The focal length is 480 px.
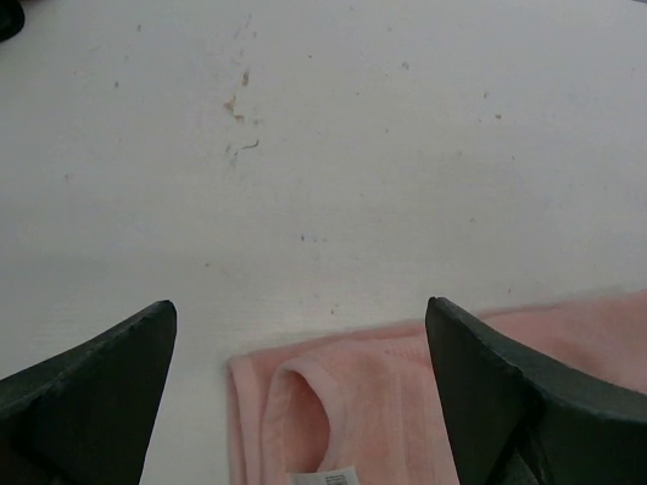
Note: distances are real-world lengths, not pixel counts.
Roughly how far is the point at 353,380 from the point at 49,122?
300mm

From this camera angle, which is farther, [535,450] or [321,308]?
[321,308]

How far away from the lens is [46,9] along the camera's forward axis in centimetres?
39.3

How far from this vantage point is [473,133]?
46.1cm

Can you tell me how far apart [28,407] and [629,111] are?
2.050ft

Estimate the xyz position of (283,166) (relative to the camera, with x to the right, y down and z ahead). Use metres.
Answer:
(-0.034, -0.064, 0.400)

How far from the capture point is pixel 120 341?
0.107 m

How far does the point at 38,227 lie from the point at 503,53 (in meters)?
0.477

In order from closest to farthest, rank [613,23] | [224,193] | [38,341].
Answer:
1. [38,341]
2. [224,193]
3. [613,23]

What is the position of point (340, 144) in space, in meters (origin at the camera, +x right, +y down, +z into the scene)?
(0.015, -0.087, 0.420)

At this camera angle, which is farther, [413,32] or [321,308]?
[413,32]

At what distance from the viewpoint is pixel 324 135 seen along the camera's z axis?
419 mm

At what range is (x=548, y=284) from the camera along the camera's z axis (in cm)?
42.6

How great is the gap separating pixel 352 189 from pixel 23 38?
29.6 centimetres

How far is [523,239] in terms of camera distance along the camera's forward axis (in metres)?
0.436

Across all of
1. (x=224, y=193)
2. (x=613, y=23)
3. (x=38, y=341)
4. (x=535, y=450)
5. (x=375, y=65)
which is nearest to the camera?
(x=535, y=450)

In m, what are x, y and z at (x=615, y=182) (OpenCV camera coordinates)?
(0.306, -0.063, 0.487)

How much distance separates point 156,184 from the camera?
368mm

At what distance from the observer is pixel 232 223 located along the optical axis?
1.225ft

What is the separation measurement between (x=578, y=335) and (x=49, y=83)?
0.490 meters

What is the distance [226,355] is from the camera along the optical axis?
34.1cm

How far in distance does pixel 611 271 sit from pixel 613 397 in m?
0.440
